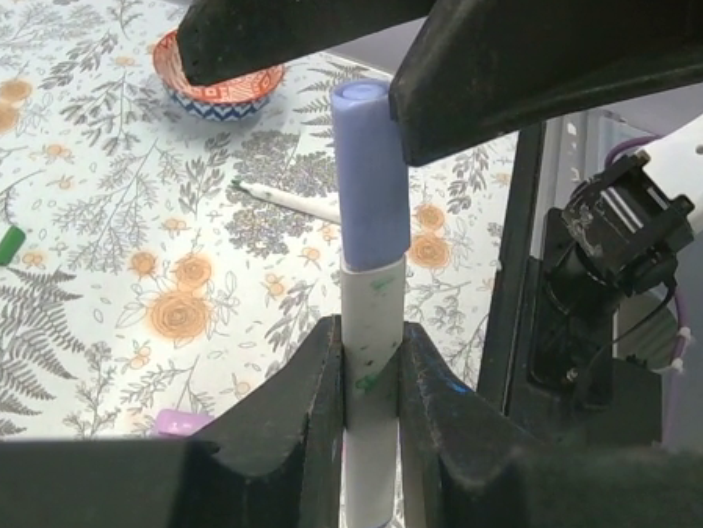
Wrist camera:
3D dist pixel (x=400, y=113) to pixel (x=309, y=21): 3 in.
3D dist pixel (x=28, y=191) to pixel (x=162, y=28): 10 in.
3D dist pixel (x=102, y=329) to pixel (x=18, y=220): 5 in.
